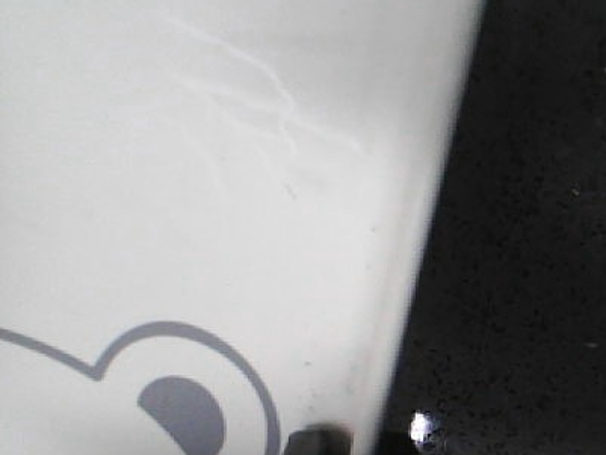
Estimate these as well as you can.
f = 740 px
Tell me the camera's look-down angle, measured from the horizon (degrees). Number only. 75
